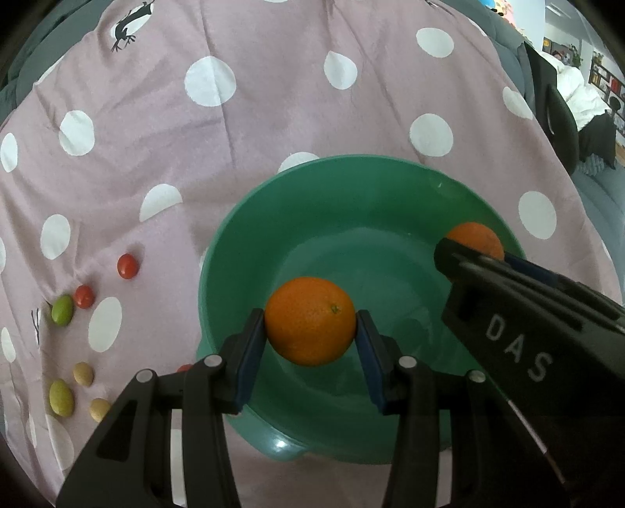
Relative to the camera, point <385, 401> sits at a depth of 0.06 m.
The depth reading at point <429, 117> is 0.28 m.
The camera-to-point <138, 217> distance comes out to 0.27 m.
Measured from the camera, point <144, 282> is 0.22 m away.
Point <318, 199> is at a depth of 0.20 m.
